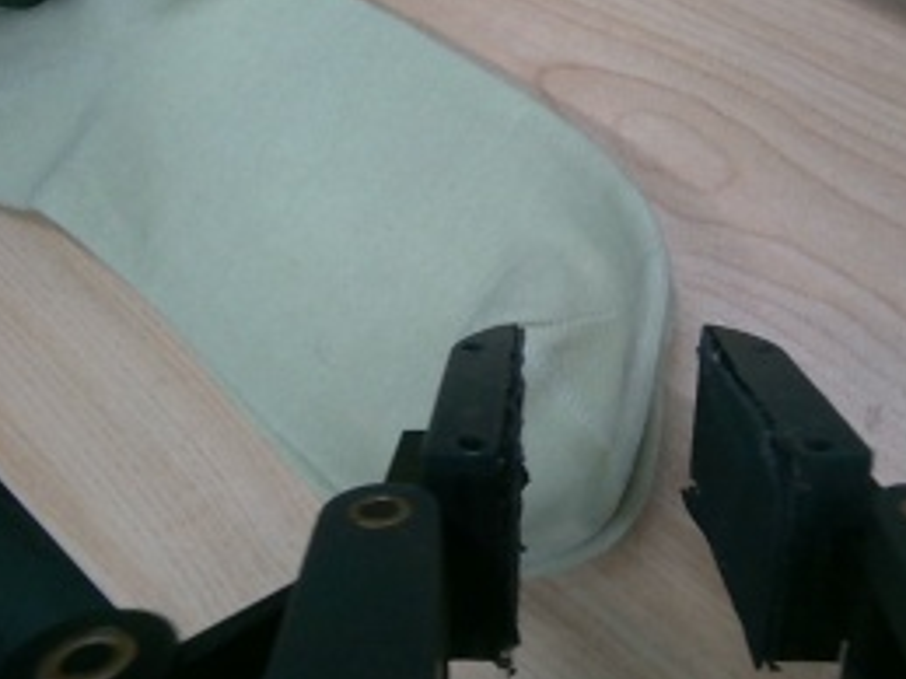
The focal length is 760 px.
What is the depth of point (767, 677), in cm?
11.8
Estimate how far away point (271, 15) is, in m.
0.165
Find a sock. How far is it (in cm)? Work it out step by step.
Pixel: (341, 201)
Opposite edges: (215, 372), (467, 63)
Span in the image = sqrt((467 - 215)^2 + (372 - 63)^2) = 399 px
Real span ≈ 7.9 cm
Distance = focal length * real span / span in the image = 760 * 7.9 / 399 = 15.0 cm
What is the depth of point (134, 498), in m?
0.147
